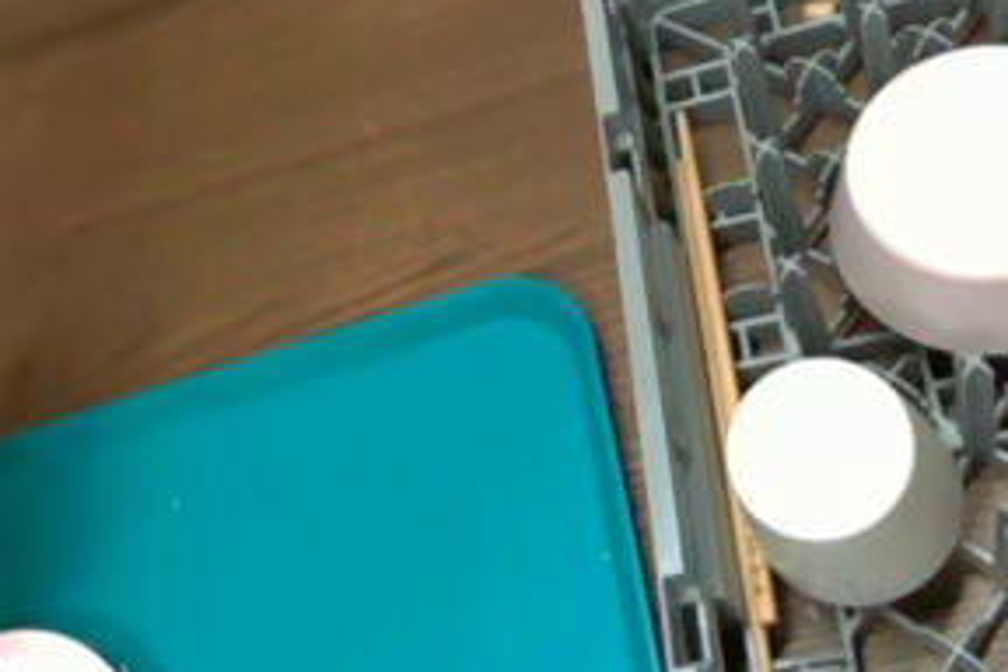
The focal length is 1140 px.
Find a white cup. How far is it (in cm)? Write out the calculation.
Position in the image: (834, 460)
Edge pixels: (754, 525), (935, 435)
Span in the image = sqrt((935 - 754)^2 + (525 - 435)^2) = 202 px
Real span ≈ 6.1 cm
Depth = focal length * real span / span in the image = 1140 * 6.1 / 202 = 34.4 cm
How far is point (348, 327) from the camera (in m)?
0.587
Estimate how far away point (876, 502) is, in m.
0.331
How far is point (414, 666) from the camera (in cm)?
48.8
